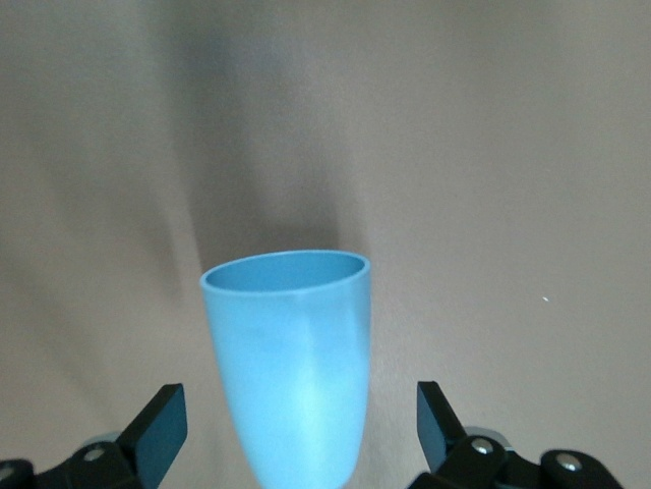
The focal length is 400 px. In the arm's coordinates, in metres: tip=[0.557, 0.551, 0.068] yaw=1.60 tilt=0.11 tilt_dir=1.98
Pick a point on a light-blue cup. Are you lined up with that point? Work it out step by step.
Light-blue cup: at (288, 311)
Going straight down, the gripper lands at: (302, 389)
Error right in the picture: about -0.005 m
Error up in the picture: about 0.037 m
Picture right, in the arm's axes = (cos(yaw), sin(yaw)) = (cos(1.60), sin(1.60)) = (-0.029, 1.000)
Picture up, in the arm's axes = (-sin(yaw), cos(yaw)) = (-1.000, -0.029)
Move = error right * picture right + error up * picture up = -0.005 * (-0.029, 1.000) + 0.037 * (-1.000, -0.029) = (-0.037, -0.006) m
New position = tip + move = (0.557, 0.551) + (-0.037, -0.006) = (0.520, 0.545) m
Distance to move = sqrt((-0.037)^2 + (-0.006)^2) = 0.037 m
Lined up (within 0.02 m)? 0.037 >= 0.02, so no
